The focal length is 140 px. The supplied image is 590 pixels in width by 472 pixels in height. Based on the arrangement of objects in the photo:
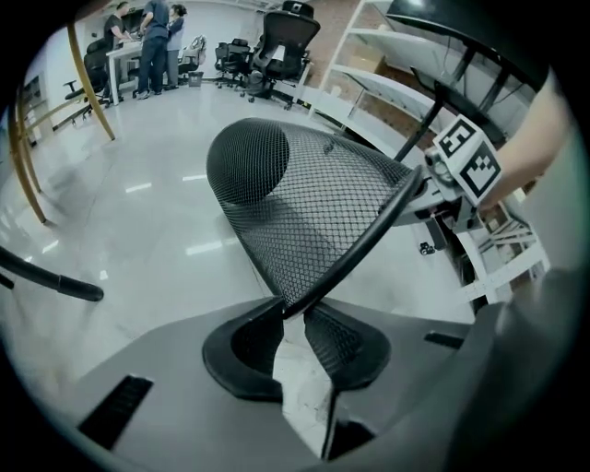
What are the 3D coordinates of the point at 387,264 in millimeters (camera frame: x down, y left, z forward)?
(97, -293, 381)

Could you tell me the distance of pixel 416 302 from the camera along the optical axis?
13.17 inches

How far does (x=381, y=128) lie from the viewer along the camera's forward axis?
118.2 centimetres

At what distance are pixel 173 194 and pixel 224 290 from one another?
10.71 inches

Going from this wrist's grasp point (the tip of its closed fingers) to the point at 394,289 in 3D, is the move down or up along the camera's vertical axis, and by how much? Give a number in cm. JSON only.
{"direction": "down", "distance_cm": 10.9}

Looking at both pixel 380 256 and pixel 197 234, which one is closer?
pixel 197 234

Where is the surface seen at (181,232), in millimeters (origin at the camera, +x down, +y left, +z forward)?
(-1, 228, 237)

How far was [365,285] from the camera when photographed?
0.312m

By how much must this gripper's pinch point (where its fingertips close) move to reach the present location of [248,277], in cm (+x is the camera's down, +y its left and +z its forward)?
(2.8, 9.0, 13.0)

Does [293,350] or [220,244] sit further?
[220,244]

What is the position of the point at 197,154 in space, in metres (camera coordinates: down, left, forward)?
(-0.269, 0.326, 0.381)

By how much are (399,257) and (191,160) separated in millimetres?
775

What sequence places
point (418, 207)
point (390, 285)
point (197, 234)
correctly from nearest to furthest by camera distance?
point (418, 207)
point (197, 234)
point (390, 285)

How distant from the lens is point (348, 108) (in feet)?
4.413

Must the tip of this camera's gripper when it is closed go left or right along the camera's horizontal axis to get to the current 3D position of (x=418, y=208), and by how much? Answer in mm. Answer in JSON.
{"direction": "right", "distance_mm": 165}

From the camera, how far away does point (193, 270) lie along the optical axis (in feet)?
0.694

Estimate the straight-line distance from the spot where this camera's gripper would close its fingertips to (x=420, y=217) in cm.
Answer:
19.5

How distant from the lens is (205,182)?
1.073 ft

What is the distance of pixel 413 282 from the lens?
1.244 feet

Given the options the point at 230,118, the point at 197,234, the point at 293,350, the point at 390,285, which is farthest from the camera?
the point at 230,118

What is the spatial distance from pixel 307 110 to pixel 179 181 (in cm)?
224.2

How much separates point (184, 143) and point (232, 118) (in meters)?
0.434

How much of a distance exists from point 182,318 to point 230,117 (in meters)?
1.000

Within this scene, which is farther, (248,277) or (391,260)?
(391,260)

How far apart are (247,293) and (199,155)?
466 millimetres

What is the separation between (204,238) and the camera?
0.250 m

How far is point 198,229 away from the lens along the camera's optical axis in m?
0.255
